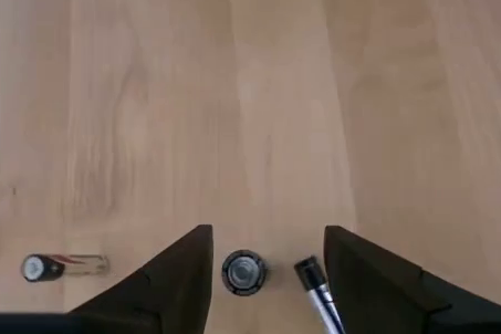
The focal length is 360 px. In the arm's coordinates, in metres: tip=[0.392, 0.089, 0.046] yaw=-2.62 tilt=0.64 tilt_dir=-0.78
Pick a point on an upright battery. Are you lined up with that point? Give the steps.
Upright battery: at (244, 273)
Going straight down, the gripper lands at: (289, 251)
Error right in the picture ≈ -0.010 m
Error up in the picture ≈ -0.009 m
Picture right, in the arm's axes = (cos(yaw), sin(yaw)) = (cos(-2.62), sin(-2.62)) = (-0.867, -0.498)
Picture up, in the arm's axes = (-sin(yaw), cos(yaw)) = (0.498, -0.867)
Move = error right · picture right + error up · picture up = -0.010 · (-0.867, -0.498) + (-0.009) · (0.498, -0.867) = (0.004, 0.013) m
Goal = tip + move = (0.392, 0.089) + (0.004, 0.013) = (0.396, 0.102) m
Distance to move = √(0.004² + 0.013²) = 0.014 m
Lined up (within 0.02 m)? 0.014 < 0.02, so yes
